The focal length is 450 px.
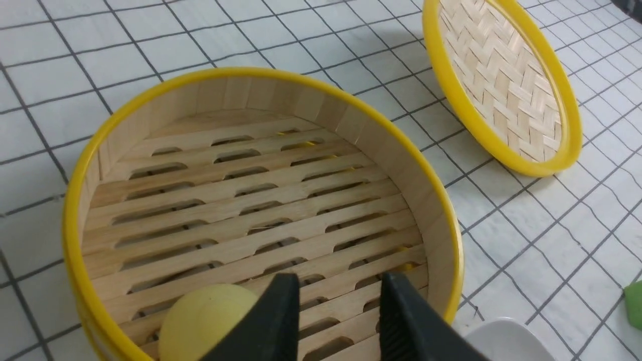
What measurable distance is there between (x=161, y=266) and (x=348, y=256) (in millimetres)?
104

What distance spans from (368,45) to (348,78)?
0.06 m

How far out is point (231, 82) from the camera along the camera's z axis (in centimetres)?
29.6

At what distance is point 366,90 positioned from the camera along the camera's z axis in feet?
1.34

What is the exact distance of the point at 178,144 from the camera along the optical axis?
276 mm

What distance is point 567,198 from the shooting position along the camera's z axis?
0.42m

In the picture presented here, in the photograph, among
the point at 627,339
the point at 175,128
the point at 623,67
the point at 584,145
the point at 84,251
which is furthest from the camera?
the point at 623,67

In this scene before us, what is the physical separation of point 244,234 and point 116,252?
0.216 feet

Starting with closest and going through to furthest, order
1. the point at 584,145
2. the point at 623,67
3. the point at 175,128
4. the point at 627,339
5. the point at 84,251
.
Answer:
the point at 84,251
the point at 175,128
the point at 627,339
the point at 584,145
the point at 623,67

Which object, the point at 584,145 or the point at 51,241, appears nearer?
the point at 51,241

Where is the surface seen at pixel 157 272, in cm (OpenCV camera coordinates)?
(-8.4, 4.3, 22.9)

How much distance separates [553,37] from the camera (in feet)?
1.96

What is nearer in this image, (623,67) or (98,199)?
(98,199)

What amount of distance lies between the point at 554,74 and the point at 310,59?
0.885ft

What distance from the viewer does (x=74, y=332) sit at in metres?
0.23

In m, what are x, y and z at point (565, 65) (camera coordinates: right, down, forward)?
(0.299, -0.150, 0.567)

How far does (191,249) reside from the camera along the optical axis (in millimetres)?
250

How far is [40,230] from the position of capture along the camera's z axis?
0.25 meters

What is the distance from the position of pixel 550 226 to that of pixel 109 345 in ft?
1.17

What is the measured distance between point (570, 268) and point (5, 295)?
1.286ft

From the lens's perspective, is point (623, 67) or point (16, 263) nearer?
point (16, 263)

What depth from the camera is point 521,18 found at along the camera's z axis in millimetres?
491

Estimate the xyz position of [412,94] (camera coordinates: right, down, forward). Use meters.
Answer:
(0.082, -0.086, 0.427)
